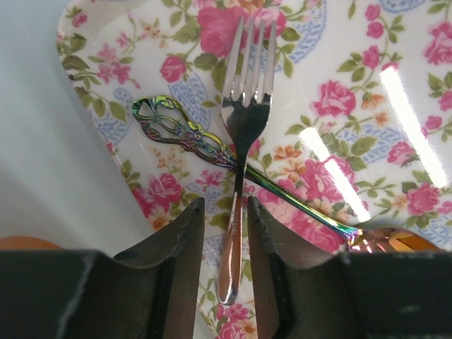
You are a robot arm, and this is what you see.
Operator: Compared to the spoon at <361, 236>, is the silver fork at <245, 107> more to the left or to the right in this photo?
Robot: Left.
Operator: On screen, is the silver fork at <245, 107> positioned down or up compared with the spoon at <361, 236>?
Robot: Up.
